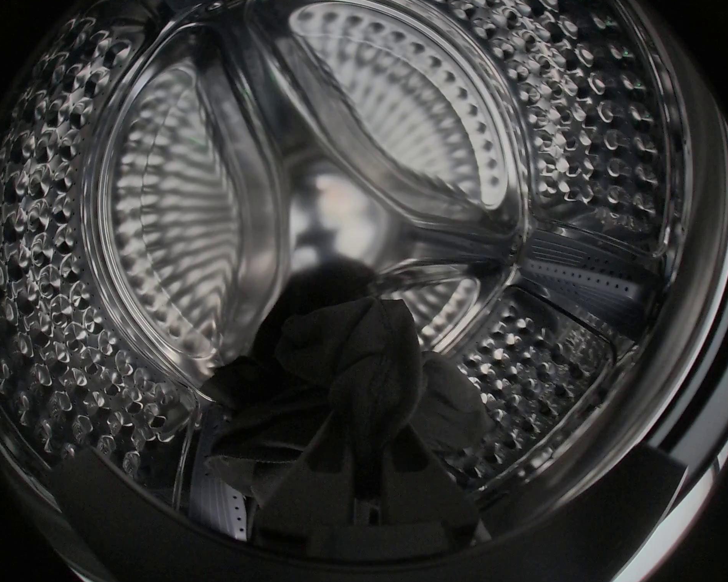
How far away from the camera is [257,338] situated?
0.517 ft

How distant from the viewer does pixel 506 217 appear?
21.6 centimetres

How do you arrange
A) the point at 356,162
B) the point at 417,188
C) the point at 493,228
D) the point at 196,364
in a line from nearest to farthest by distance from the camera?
1. the point at 356,162
2. the point at 417,188
3. the point at 196,364
4. the point at 493,228

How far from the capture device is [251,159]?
0.350 feet

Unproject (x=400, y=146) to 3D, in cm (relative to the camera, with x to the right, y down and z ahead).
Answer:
(3.0, -11.6, 13.9)

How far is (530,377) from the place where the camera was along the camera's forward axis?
19.1cm

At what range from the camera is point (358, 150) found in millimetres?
123

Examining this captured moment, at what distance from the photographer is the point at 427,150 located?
0.152 meters

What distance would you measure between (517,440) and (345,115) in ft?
1.185

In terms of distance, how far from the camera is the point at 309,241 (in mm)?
139

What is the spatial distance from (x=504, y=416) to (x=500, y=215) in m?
0.253

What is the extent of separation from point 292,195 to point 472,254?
19.9cm

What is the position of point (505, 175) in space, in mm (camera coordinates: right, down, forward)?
(180, -147, 201)

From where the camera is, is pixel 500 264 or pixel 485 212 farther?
pixel 500 264

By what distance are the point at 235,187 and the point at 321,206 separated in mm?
62

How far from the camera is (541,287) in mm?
209

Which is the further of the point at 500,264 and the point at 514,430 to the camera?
the point at 500,264

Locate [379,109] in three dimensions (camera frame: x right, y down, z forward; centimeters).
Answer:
(1.2, -14.0, 12.1)

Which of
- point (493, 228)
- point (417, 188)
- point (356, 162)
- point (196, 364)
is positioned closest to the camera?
point (356, 162)

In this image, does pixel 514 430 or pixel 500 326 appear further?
pixel 500 326

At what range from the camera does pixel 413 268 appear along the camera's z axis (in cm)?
18.5

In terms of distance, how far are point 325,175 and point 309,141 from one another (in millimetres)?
25

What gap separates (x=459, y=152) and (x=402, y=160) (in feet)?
0.273
